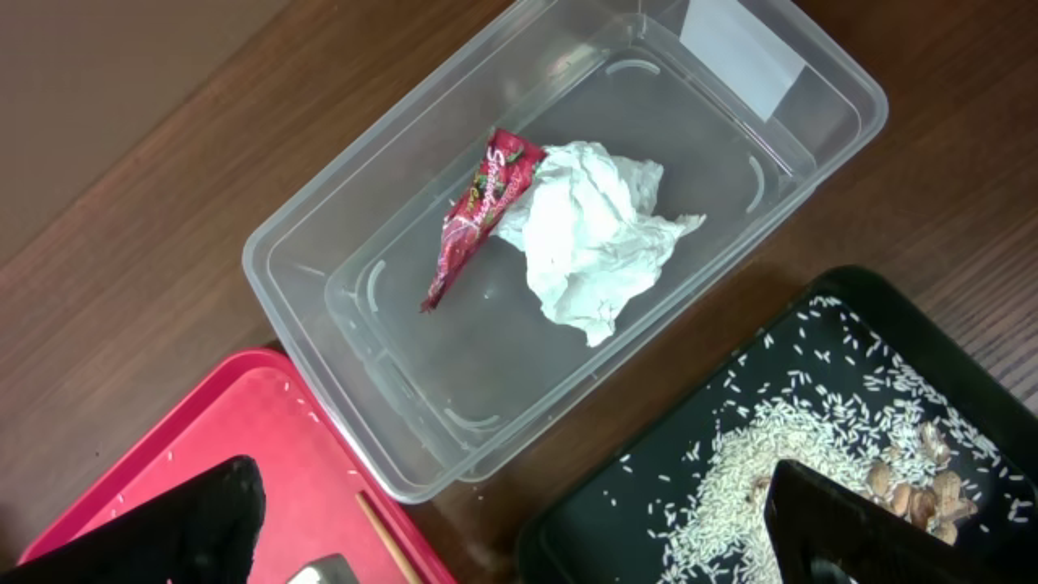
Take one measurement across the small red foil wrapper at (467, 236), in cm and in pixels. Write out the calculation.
True span ≈ 13.5 cm
Edge pixels: (425, 310), (523, 138)
Apparent span = √((523 - 425)² + (310 - 138)²) = 198 px
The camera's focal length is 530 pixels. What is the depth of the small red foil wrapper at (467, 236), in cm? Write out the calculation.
Depth = focal length · true span / apparent span = 530 · 13.5 / 198 = 36.1 cm
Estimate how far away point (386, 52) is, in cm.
43.7
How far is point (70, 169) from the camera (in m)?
0.481
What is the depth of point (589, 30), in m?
0.373
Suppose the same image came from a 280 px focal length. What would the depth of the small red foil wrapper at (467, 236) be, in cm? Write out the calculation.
Depth = focal length · true span / apparent span = 280 · 13.5 / 198 = 19.1 cm
